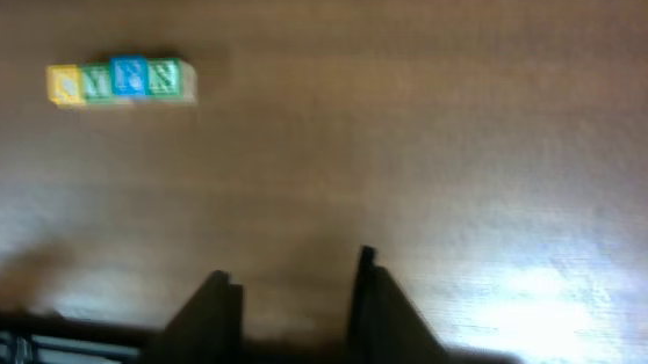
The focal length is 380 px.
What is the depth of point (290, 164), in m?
0.322
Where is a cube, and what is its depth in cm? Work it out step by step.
Pixel: (130, 75)
Edges: (128, 57), (130, 98)
Span in pixels = sqrt((130 - 128)^2 + (98 - 57)^2) = 41 px
Physical span: about 3.3 cm
Distance = focal length * physical span / span in pixels = 380 * 3.3 / 41 = 30.6 cm
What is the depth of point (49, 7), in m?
0.350
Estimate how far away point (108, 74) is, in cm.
31.3
